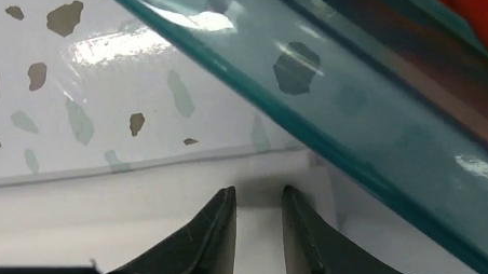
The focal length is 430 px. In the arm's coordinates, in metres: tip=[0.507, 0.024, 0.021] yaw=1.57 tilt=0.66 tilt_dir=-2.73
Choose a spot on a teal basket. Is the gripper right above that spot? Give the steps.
Teal basket: pixel (363, 87)
Where the gripper would land: (264, 192)
Error right in the image ≈ 0.039 m
Error up in the image ≈ 0.050 m
Image right, in the arm's axes = (cos(yaw), sin(yaw)) = (cos(1.57), sin(1.57)) = (0.001, 1.000)
Image up, in the arm's axes = (-sin(yaw), cos(yaw)) = (-1.000, 0.001)
Move = error right × image right + error up × image up = 0.039 × (0.001, 1.000) + 0.050 × (-1.000, 0.001) = (-0.050, 0.039) m
Goal = tip + move = (0.507, 0.024) + (-0.050, 0.039) = (0.457, 0.063) m
Length of the move = √((-0.050)² + 0.039²) = 0.063 m
Lined up (within 0.02 m)? 0.063 ≥ 0.02, so no
